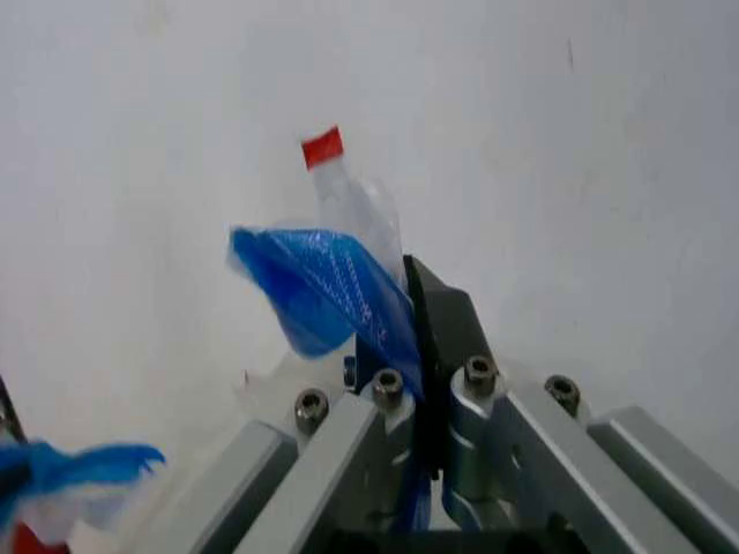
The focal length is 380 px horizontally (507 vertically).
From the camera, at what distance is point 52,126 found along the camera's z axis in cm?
55.9

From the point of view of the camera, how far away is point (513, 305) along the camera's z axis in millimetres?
419

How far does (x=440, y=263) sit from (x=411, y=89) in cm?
14.8

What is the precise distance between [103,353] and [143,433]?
4.91 inches

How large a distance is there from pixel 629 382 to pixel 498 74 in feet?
0.928

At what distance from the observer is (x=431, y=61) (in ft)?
1.282

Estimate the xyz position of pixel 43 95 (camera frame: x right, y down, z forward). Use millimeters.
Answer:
(-478, -203, 548)

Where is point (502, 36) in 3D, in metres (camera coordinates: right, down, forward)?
(0.134, -0.179, 0.367)

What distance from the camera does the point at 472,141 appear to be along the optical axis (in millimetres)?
396

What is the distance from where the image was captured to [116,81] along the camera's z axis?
20.02 inches

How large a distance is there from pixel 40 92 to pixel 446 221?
1.989 ft

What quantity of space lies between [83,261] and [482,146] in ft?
2.051

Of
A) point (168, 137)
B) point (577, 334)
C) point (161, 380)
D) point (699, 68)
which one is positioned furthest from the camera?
point (161, 380)

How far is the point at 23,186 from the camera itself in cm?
60.5

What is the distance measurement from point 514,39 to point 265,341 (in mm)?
412

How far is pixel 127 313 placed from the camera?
602mm

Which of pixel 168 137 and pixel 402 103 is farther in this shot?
pixel 168 137

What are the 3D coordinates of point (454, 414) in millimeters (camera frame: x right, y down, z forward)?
(21, 25, 91)

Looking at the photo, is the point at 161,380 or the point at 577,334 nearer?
the point at 577,334

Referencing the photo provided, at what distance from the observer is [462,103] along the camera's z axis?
0.391 m

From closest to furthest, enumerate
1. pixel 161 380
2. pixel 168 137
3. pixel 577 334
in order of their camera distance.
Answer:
pixel 577 334
pixel 168 137
pixel 161 380

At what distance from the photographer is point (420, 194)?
0.424 m
